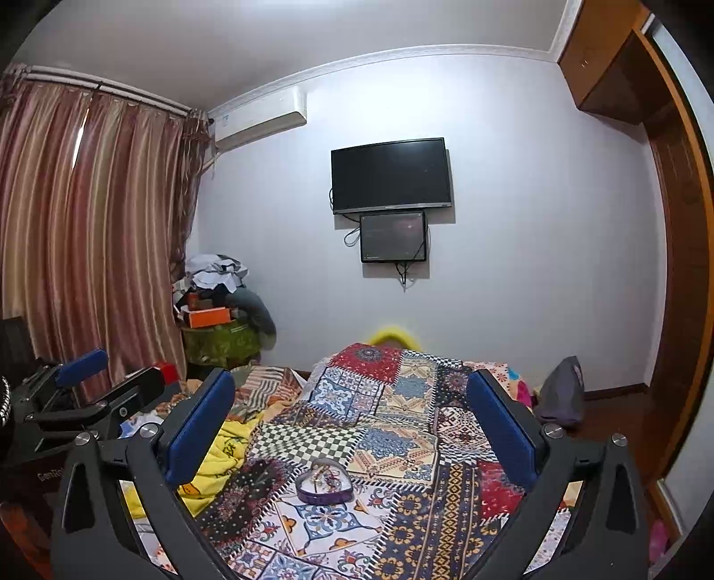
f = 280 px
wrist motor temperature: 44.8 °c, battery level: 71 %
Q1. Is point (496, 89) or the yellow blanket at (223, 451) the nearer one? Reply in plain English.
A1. That would be the yellow blanket at (223, 451).

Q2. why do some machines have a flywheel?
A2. it stores rotational energy so the machine's speed stays steady.

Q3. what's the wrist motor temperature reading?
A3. 44.8 °c

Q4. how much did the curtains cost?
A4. i can't tell the price from a photo.

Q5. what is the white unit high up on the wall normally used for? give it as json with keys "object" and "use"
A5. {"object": "air conditioner", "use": "cooling or heating the room"}

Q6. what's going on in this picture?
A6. it's a bedroom seen from between two gripper fingers, with a patchwork-patterned bed in front, some screens on the far wall and striped curtains on the left.

